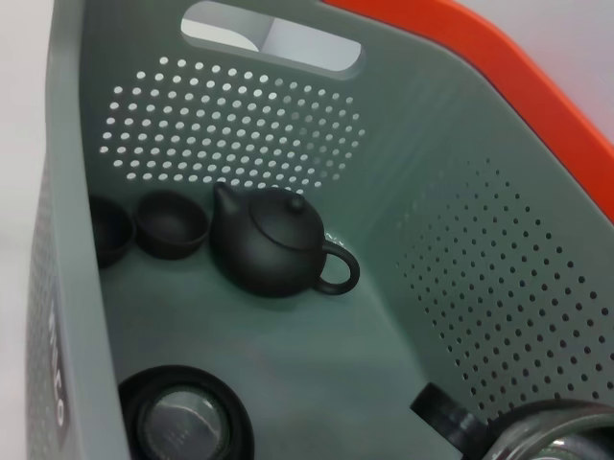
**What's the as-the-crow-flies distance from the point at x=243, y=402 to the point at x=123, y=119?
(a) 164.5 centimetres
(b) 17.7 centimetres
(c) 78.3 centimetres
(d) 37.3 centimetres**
(b) 17.7 centimetres

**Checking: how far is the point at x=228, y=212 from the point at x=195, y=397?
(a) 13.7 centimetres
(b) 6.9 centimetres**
(a) 13.7 centimetres

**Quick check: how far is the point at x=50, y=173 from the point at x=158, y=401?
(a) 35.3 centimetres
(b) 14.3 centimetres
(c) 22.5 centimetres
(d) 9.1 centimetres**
(b) 14.3 centimetres

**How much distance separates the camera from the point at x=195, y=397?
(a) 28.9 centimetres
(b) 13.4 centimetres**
(a) 28.9 centimetres

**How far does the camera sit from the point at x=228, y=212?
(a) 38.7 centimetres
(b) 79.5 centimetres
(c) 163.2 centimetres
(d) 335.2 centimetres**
(a) 38.7 centimetres

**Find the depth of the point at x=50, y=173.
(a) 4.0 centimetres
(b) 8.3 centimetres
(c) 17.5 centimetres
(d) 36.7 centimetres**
(c) 17.5 centimetres

